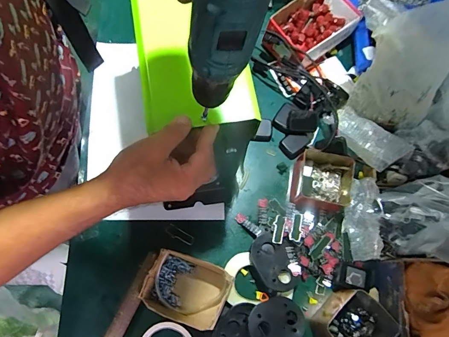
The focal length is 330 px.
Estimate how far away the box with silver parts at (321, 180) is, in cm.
64.0
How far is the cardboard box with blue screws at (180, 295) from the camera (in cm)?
57.3
